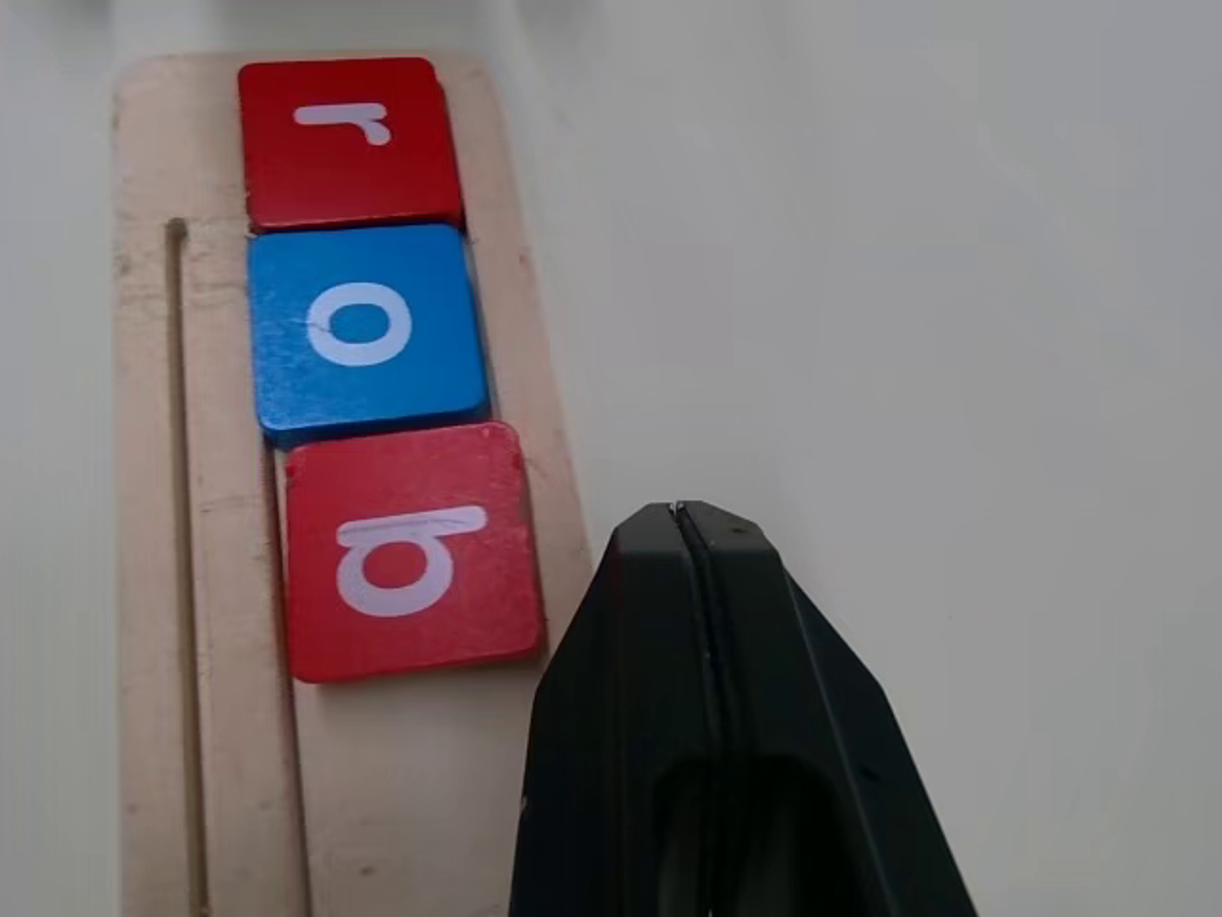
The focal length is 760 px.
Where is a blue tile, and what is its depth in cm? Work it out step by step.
Pixel: (363, 314)
Endpoints: (253, 344), (474, 313)
Size in pixels = sqrt((474 - 253)^2 + (344 - 313)^2) = 223 px
Actual size: about 3.0 cm
Depth = focal length * actual size / size in pixels = 760 * 3.0 / 223 = 10.2 cm
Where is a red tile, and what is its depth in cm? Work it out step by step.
Pixel: (413, 577)
Endpoints: (289, 566), (531, 536)
Size in pixels = sqrt((531 - 289)^2 + (566 - 536)^2) = 244 px
Actual size: about 3.1 cm
Depth = focal length * actual size / size in pixels = 760 * 3.1 / 244 = 9.7 cm
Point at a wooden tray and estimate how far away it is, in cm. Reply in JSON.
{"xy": [281, 797], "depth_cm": 9.0}
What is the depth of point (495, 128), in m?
0.125
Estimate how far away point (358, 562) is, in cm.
9.6
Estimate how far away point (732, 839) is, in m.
0.062
